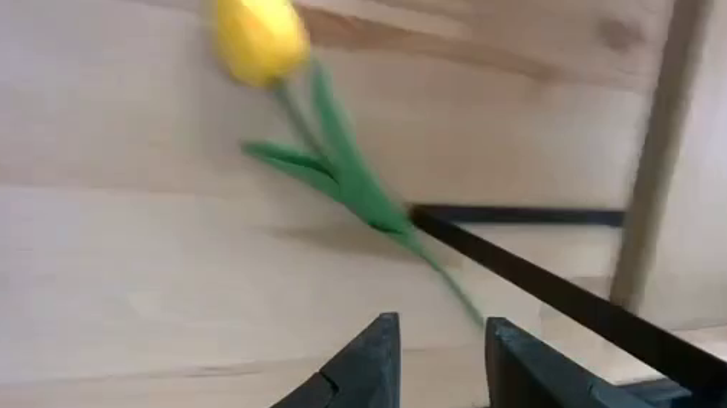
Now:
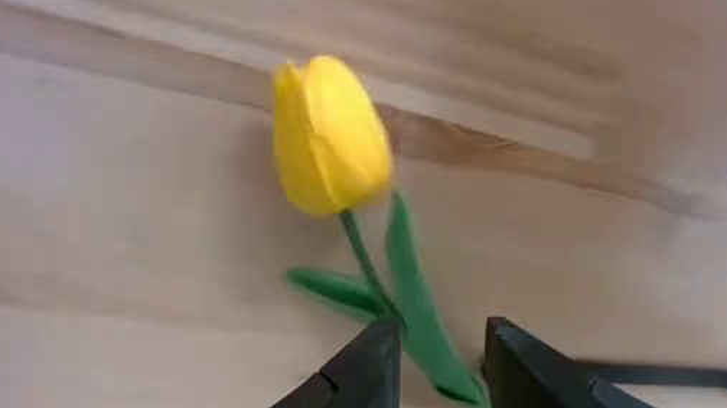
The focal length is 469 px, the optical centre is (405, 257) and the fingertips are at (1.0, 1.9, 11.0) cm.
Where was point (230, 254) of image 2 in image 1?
[195, 130]
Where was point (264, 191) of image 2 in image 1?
[214, 76]
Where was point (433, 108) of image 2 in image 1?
[332, 3]
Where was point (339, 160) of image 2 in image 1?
[265, 29]
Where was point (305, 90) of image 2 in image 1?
out of view
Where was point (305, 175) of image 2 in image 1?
[240, 43]
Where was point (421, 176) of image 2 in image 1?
[335, 60]
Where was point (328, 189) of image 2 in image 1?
[260, 52]
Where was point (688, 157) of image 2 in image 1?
[542, 34]
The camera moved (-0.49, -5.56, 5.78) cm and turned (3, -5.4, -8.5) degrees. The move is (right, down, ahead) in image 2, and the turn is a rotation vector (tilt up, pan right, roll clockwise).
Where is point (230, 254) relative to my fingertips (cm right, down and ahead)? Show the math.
Match in image 1: (195, 130)
Lens distortion: small
Corrected for the turn = (195, 130) rotated by (-3, 5.4, 8.5) degrees = (266, 135)
Parallax in y = 135 − 254 = -119 px
Pixels from centre = 135 − 257 = -122 px
Depth = (focal length × move down − pixels from centre × move ahead) / parallax = (469 × (-5.56) − (-122) × 5.78) / (-119) = (-2607.64 − (-705.16)) / (-119) = -1902.48 / (-119) = 16.0 cm
Right of the camera = (x − centre x) × depth / focal length = (230 − 405) × 16.0 / 469 = -6.0 cm
Down from the camera = (y − centre y) × depth / focal length = (254 − 257) × 16.0 / 469 = -0.1 cm
Offset = (right, down, depth) − fingertips = (-6.0, -0.1, 16.0) − (1.0, 1.9, 11.0) = (-7.0, -2.0, 5.0) cm
Between the fingers? no
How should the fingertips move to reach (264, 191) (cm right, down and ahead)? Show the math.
Match in image 1: (214, 76)
Lens distortion: small
Corrected for the turn = (214, 76) rotated by (-3, 5.4, 8.5) degrees = (292, 87)
Parallax in y = 87 − 191 = -104 px
Pixels from centre = 87 − 257 = -170 px
Depth = (focal length × move down − pixels from centre × move ahead) / parallax = (469 × (-5.56) − (-170) × 5.78) / (-104) = (-2607.64 − (-982.6)) / (-104) = -1625.04 / (-104) = 15.6 cm
Right of the camera = (x − centre x) × depth / focal length = (264 − 405) × 15.6 / 469 = -4.7 cm
Down from the camera = (y − centre y) × depth / focal length = (191 − 257) × 15.6 / 469 = -2.2 cm
Offset = (right, down, depth) − fingertips = (-4.7, -2.2, 15.6) − (1.0, 1.9, 11.0) = (-5.7, -4.1, 4.6) cm
Between the fingers? no
